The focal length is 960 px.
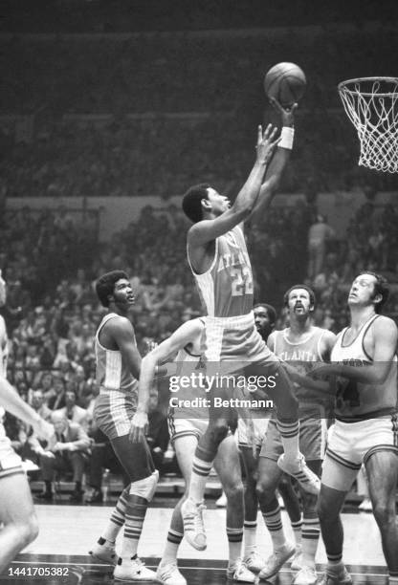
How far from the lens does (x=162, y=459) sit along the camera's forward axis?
39.4 feet

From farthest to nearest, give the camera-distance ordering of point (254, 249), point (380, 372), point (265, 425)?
point (254, 249), point (265, 425), point (380, 372)

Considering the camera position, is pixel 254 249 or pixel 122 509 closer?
pixel 122 509

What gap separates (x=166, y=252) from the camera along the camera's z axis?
18891mm

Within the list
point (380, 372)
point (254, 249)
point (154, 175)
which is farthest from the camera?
point (154, 175)

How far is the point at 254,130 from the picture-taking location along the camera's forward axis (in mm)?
21656

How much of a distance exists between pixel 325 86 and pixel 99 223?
6.01 metres

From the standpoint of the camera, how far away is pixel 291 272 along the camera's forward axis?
17.9 m

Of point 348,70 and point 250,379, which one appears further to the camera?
point 348,70

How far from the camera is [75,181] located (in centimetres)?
2133

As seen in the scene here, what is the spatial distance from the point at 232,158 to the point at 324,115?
7.40 ft

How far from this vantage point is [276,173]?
6.28 meters

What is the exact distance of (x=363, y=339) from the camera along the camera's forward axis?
5.98 meters

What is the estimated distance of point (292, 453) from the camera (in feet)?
21.4

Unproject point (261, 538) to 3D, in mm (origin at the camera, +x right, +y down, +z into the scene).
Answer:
(603, 2370, 9250)

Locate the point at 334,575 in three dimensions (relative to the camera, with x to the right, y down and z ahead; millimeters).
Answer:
(880, 1845, 6254)

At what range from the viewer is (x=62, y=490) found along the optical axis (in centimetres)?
1252

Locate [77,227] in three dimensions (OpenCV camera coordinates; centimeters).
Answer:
(-256, -136, 2020)

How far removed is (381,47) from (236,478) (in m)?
16.8

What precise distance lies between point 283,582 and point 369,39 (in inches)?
683

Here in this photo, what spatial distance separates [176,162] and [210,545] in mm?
14005

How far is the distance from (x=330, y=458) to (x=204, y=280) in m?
1.36
